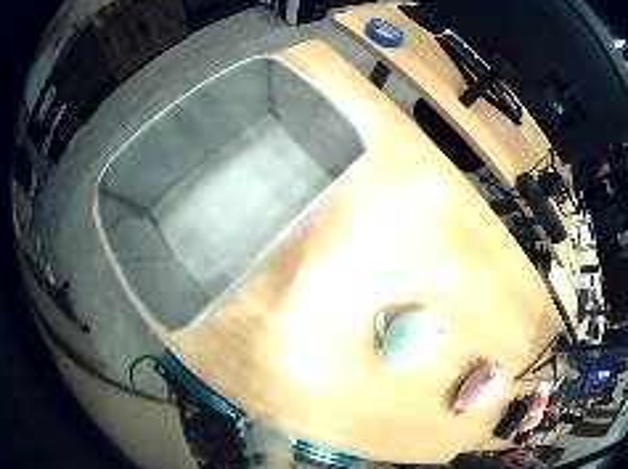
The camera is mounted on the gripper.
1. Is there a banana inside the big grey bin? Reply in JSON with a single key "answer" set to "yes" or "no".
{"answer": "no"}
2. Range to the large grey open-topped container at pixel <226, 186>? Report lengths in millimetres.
Relative to the camera, the large grey open-topped container at pixel <226, 186> sits at a depth of 362 millimeters.
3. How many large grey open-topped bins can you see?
There is one large grey open-topped bin.
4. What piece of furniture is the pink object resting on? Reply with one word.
Table
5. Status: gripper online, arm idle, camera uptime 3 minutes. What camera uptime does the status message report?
3 minutes
